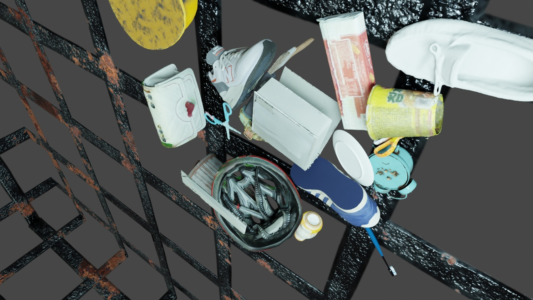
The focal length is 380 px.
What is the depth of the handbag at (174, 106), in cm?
105.7
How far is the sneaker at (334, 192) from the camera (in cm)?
89.0
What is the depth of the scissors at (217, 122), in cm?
106.5
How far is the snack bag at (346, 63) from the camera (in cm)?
70.5
